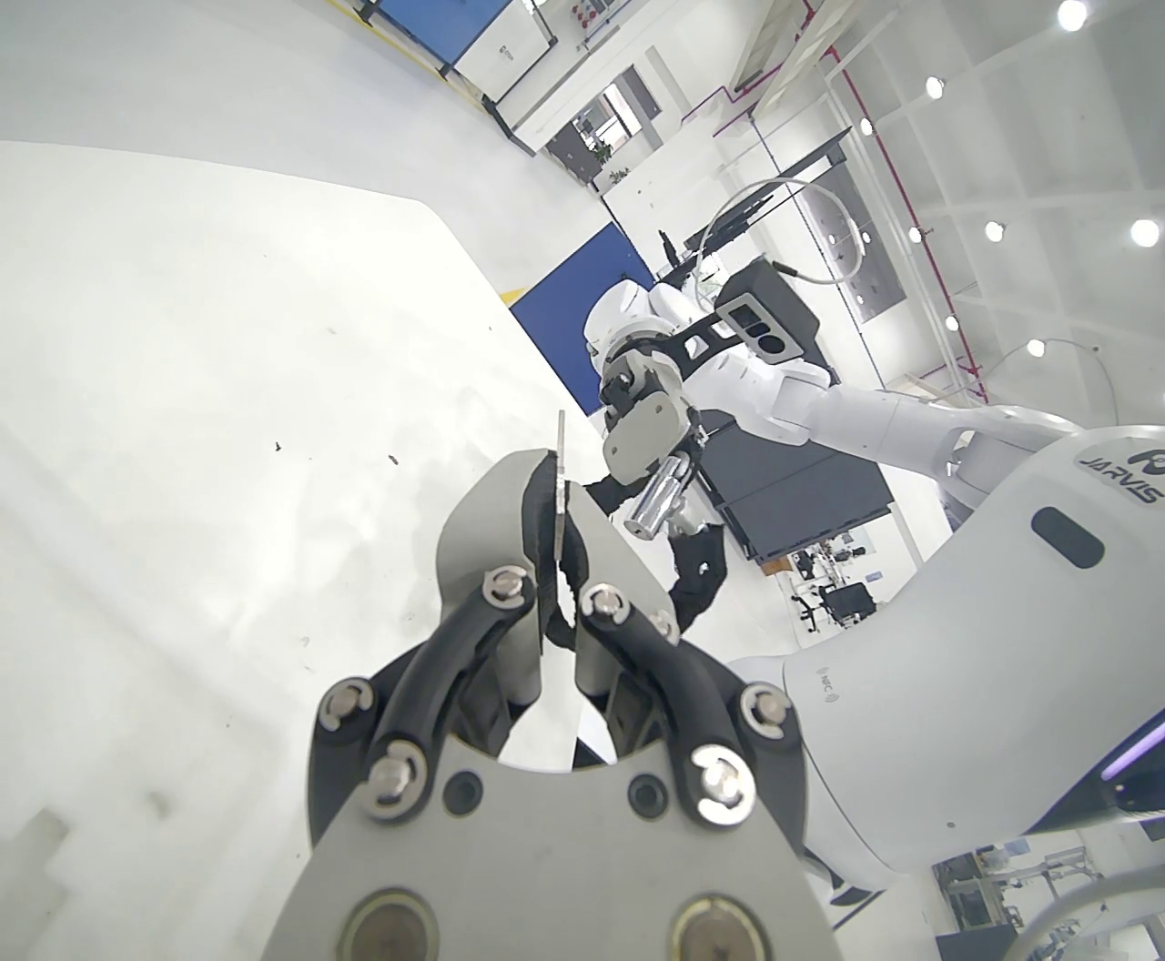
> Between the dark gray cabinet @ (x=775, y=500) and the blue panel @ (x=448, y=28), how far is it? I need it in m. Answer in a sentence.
The straight-line distance between the blue panel @ (x=448, y=28) and the dark gray cabinet @ (x=775, y=500) is 5.22 m.
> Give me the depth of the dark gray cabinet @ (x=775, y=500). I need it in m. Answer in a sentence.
The depth of the dark gray cabinet @ (x=775, y=500) is 4.24 m.
